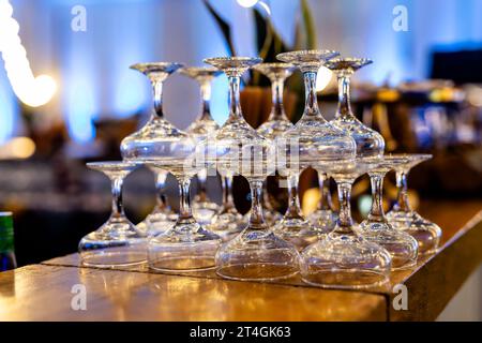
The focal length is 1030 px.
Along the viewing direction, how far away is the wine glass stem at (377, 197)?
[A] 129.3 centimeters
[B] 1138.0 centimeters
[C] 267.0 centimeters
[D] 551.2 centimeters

[A]

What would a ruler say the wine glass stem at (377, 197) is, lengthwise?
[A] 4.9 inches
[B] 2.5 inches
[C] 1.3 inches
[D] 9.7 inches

[B]

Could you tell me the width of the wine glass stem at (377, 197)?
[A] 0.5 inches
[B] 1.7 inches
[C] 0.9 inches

[A]

